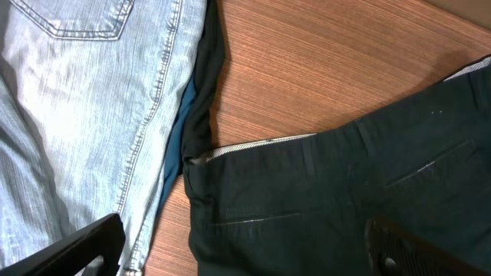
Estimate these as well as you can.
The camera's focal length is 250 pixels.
[INFO] the black cloth located at (285,196) ahead of fingertips along the tool axis: 0.190m
[INFO] required lateral move for the black cloth located at (285,196): right
